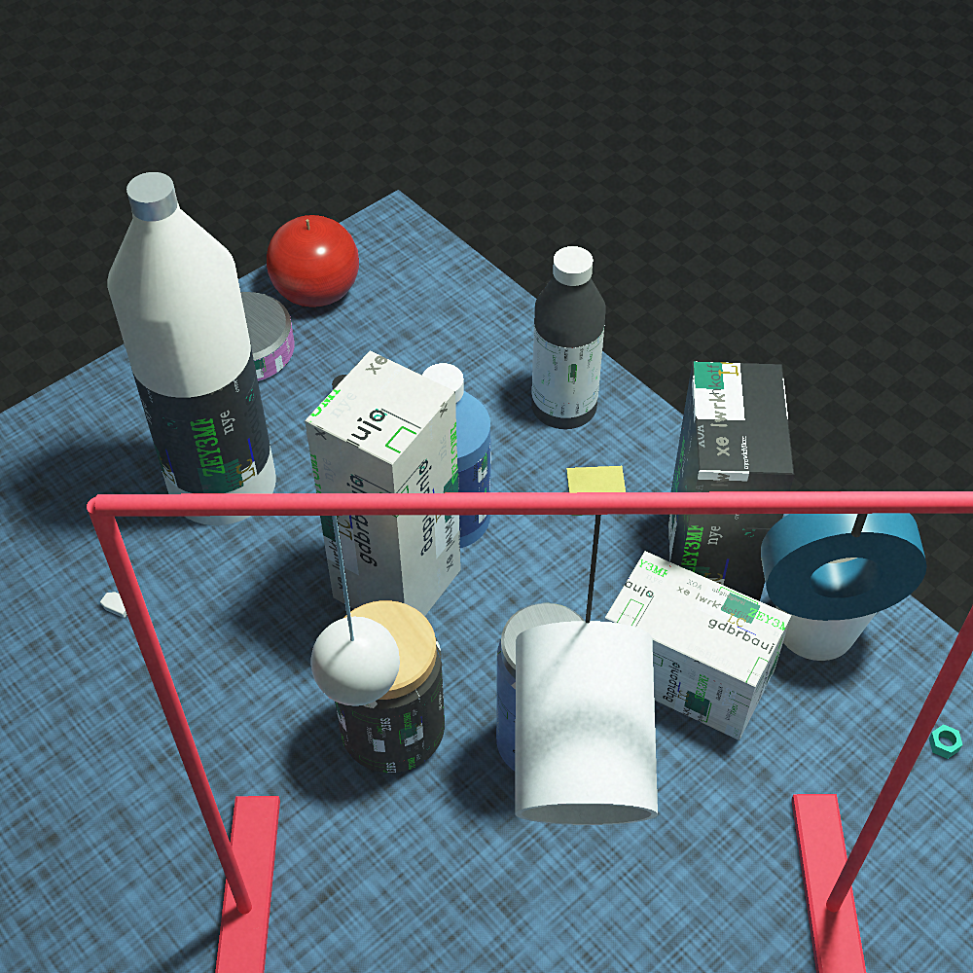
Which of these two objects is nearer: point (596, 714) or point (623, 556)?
point (596, 714)

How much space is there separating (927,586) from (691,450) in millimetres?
1175

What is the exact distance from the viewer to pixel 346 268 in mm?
1245

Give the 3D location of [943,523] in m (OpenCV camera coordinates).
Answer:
(0.681, 0.056, 2.112)

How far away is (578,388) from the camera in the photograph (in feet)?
3.798

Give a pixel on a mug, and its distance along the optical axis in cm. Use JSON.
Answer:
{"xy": [585, 724], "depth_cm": 63.7}

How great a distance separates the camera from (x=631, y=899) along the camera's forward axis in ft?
3.103

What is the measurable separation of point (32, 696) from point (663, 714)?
18.22 inches

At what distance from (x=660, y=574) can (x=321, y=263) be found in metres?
0.430

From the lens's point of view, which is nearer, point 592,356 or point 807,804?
point 807,804

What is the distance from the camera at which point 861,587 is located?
25.16 inches

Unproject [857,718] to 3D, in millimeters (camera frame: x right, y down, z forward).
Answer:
(270, 169, 1028)

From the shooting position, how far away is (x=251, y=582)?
1102mm

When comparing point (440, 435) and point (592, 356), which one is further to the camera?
point (592, 356)

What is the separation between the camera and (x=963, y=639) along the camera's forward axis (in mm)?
663

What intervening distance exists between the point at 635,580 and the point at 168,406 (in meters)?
0.359

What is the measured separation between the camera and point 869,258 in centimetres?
246.3

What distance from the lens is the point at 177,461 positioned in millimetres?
1077
